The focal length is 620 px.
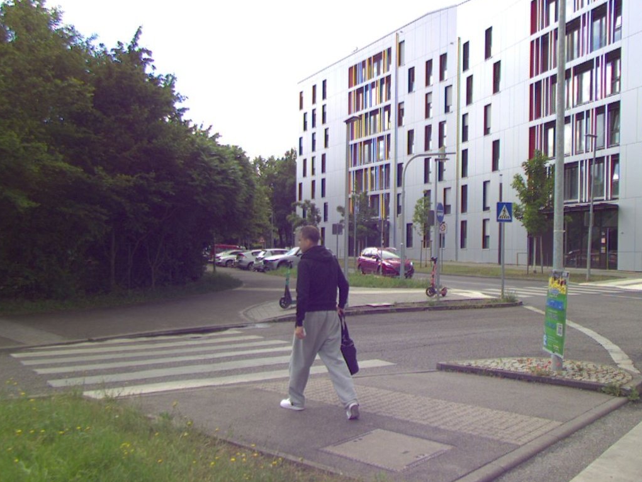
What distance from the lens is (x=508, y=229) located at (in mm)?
44397

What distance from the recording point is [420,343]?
1081 centimetres

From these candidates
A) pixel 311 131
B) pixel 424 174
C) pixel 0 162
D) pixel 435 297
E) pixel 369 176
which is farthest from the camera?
pixel 311 131

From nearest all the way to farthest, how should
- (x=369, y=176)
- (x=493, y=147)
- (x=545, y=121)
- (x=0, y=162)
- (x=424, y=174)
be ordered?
(x=0, y=162)
(x=545, y=121)
(x=493, y=147)
(x=424, y=174)
(x=369, y=176)

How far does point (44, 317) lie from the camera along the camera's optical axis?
14568mm

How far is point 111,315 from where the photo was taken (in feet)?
49.9

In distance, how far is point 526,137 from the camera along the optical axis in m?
42.4

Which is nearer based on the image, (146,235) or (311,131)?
(146,235)

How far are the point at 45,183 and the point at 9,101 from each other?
2.95m

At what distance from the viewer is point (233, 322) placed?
1445cm

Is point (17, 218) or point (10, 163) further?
point (17, 218)

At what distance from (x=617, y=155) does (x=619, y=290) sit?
624 inches

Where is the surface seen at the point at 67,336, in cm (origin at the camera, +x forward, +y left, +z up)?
(1224, 492, -178)

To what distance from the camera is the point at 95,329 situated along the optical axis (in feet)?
43.0

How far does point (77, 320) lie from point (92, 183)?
3722 millimetres

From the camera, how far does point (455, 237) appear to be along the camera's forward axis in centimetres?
5186

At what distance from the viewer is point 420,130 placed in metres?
56.7

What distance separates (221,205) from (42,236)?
5669mm

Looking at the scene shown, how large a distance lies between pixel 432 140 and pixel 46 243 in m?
42.1

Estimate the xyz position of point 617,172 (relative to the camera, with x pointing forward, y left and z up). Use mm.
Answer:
(35344, -16941, 3752)

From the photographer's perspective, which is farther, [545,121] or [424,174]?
[424,174]

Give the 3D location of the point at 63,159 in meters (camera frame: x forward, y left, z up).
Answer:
(16.90, 6.86, 2.10)

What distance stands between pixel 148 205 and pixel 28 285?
435 centimetres
